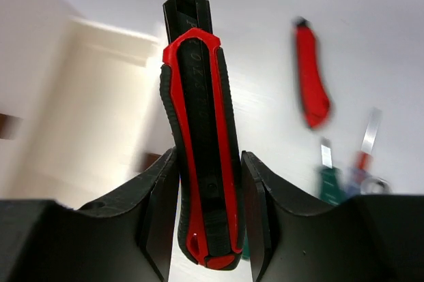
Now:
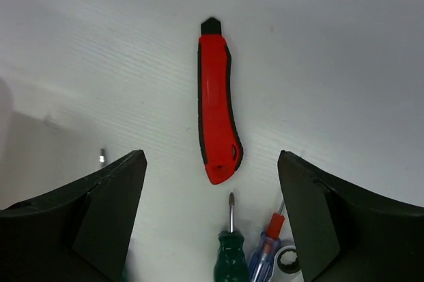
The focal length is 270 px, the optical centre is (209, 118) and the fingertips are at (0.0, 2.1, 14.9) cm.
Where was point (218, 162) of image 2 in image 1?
[316, 112]
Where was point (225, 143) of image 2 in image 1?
[319, 99]
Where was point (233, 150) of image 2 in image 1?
[326, 104]
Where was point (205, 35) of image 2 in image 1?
[299, 30]
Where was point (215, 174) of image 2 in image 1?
[314, 120]
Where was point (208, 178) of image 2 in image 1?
[309, 123]
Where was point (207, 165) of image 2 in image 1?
[308, 115]
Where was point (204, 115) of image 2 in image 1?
[302, 80]
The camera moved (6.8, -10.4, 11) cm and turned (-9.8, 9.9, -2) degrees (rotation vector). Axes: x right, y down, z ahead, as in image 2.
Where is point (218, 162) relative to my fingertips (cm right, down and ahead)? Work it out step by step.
Same point in image 1: (316, 112)
Lens distortion: small
Without the rotation = (316, 112) rotated by (9.8, -9.9, 2) degrees = (267, 69)
Disparity in y = 69 - 162 = -93 px
Pixels from centre = 69 - 118 = -49 px
Depth = (focal length · move down - pixels from centre · move ahead) / disparity = (270 · (-10.4) - (-49) · 11) / (-93) = (-2808 - (-539)) / (-93) = -2269 / (-93) = 24.4 cm
Right of the camera = (x - centre x) · depth / focal length = (218 - 209) · 24.4 / 270 = 0.8 cm
Down from the camera = (y - centre y) · depth / focal length = (162 - 118) · 24.4 / 270 = 4.0 cm
Offset = (right, down, depth) - fingertips = (0.8, 4.0, 24.4) - (0.0, 2.1, 14.9) = (0.8, 1.9, 9.5) cm
Would closing now pinch that exact spot? no
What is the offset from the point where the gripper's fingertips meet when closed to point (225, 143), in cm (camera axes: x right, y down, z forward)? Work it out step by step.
Same point in image 1: (319, 99)
Lens distortion: small
Without the rotation = (319, 99) rotated by (9.8, -9.9, 2) degrees = (271, 57)
Disparity in y = 57 - 143 = -86 px
Pixels from centre = 57 - 118 = -61 px
Depth = (focal length · move down - pixels from centre · move ahead) / disparity = (270 · (-10.4) - (-61) · 11) / (-86) = (-2808 - (-671)) / (-86) = -2137 / (-86) = 24.8 cm
Right of the camera = (x - centre x) · depth / focal length = (225 - 209) · 24.8 / 270 = 1.5 cm
Down from the camera = (y - centre y) · depth / focal length = (143 - 118) · 24.8 / 270 = 2.3 cm
Offset = (right, down, depth) - fingertips = (1.5, 2.3, 24.8) - (0.0, 2.1, 14.9) = (1.5, 0.2, 9.9) cm
Would closing now pinch that exact spot? no
